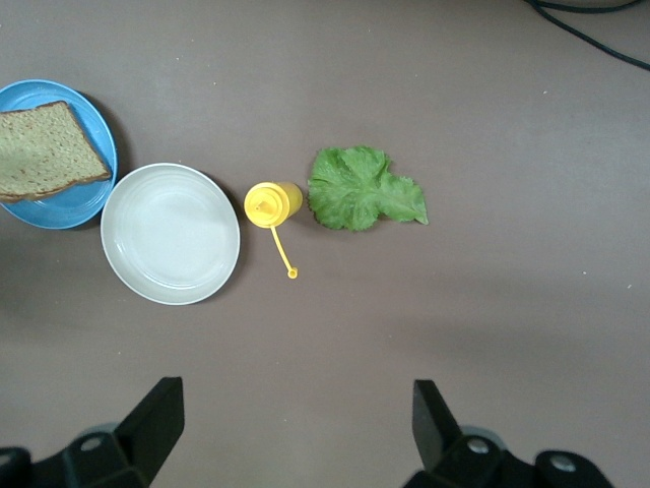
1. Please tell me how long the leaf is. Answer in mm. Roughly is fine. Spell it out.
One hundred forty-six millimetres.
